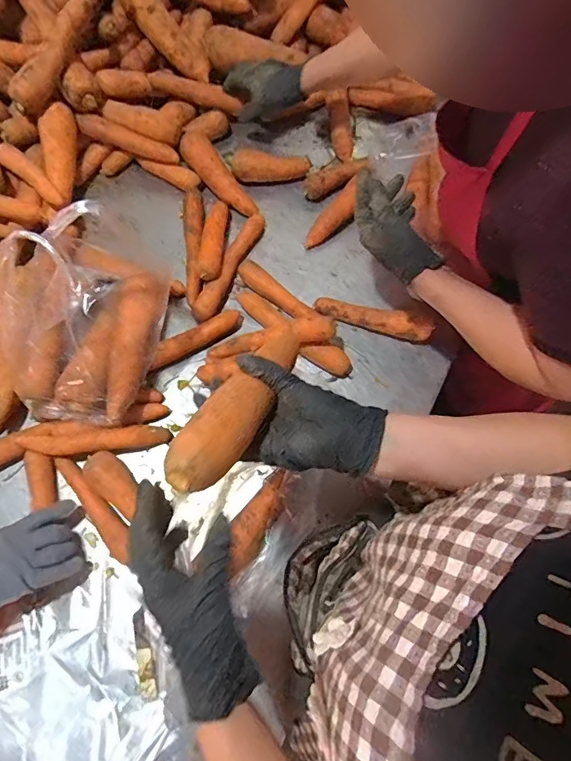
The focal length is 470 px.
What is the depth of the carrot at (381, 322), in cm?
71.5
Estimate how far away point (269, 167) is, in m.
0.792
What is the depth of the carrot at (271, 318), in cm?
70.7
